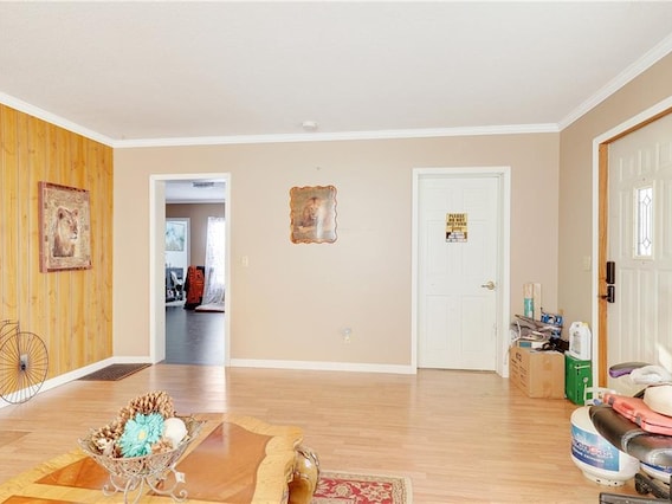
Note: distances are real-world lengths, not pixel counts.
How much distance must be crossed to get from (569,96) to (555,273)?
169cm

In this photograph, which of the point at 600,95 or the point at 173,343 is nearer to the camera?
the point at 600,95

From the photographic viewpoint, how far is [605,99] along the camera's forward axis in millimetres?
3242

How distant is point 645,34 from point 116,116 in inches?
162

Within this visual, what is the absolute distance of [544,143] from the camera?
4118 millimetres

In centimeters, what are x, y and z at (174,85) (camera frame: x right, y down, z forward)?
(-123, -127, 312)

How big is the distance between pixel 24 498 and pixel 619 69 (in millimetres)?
3955

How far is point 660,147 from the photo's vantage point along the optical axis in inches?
104

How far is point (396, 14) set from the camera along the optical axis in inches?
86.1

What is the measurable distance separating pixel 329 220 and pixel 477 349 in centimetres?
210

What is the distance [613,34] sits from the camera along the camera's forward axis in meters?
2.42

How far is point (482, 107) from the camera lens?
141 inches

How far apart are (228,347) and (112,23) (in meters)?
3.27

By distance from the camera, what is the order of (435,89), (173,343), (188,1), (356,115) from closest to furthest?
(188,1) < (435,89) < (356,115) < (173,343)

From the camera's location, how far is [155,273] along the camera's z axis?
4652 mm

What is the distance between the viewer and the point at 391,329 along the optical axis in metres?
4.35

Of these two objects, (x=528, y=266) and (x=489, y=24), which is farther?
(x=528, y=266)

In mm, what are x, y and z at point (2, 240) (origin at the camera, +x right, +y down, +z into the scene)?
(-2704, -92, 3297)

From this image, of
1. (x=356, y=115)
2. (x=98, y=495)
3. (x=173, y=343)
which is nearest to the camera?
(x=98, y=495)

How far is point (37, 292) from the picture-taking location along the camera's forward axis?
143 inches

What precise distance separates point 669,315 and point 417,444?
1.76 meters

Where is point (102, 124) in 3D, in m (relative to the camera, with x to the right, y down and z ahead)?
(-2.33, -1.27, 4.06)
